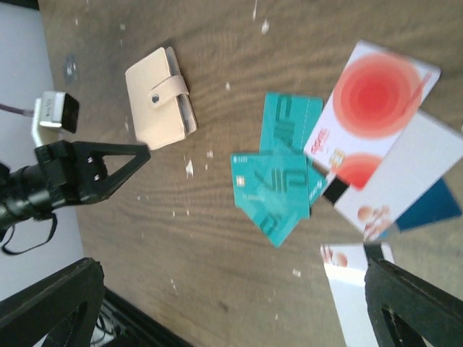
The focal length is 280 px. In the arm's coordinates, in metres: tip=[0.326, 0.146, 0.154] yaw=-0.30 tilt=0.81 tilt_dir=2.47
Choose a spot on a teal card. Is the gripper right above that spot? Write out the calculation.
Teal card: at (291, 116)
Spot straight below the gripper: (377, 199)
Error right in the image ≈ -0.069 m
Error up in the image ≈ 0.057 m
Image right, in the arm's axes = (cos(yaw), sin(yaw)) = (cos(-0.30), sin(-0.30)) = (0.955, -0.296)
Image up, in the arm's axes = (-sin(yaw), cos(yaw)) = (0.296, 0.955)
Move = error right × image right + error up × image up = -0.069 × (0.955, -0.296) + 0.057 × (0.296, 0.955) = (-0.049, 0.075) m
Target = tip + move = (0.326, 0.146) + (-0.049, 0.075) = (0.277, 0.221) m
Length of the move = √((-0.049)² + 0.075²) = 0.090 m
Lined up (within 0.02 m)? 0.090 ≥ 0.02, so no
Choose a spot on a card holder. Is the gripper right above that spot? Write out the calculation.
Card holder: at (163, 115)
Spot straight below the gripper: (377, 199)
Error right in the image ≈ -0.223 m
Error up in the image ≈ 0.062 m
Image right, in the arm's axes = (cos(yaw), sin(yaw)) = (cos(-0.30), sin(-0.30)) = (0.955, -0.296)
Image up, in the arm's axes = (-sin(yaw), cos(yaw)) = (0.296, 0.955)
Move = error right × image right + error up × image up = -0.223 × (0.955, -0.296) + 0.062 × (0.296, 0.955) = (-0.195, 0.125) m
Target = tip + move = (0.326, 0.146) + (-0.195, 0.125) = (0.131, 0.271) m
Length of the move = √((-0.195)² + 0.125²) = 0.232 m
Lined up (within 0.02 m)? 0.232 ≥ 0.02, so no
